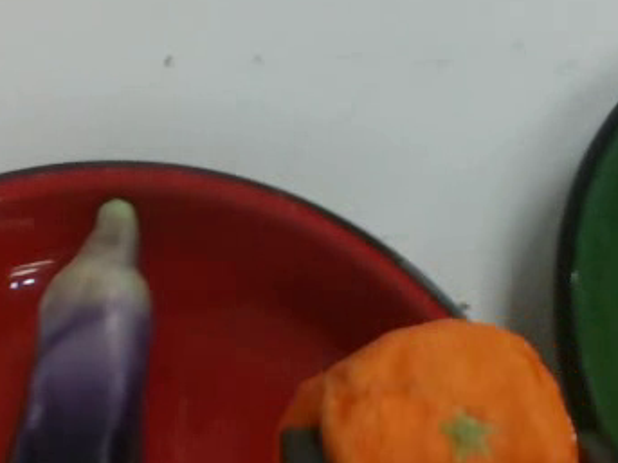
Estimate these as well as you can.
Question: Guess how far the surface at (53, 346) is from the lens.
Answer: Approximately 0.276 metres.

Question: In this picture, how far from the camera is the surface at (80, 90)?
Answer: Approximately 0.355 metres.

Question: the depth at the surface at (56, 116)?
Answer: Approximately 0.351 metres.

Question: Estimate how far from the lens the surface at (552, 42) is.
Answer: Approximately 0.348 metres.

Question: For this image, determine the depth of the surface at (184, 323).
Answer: Approximately 0.304 metres.

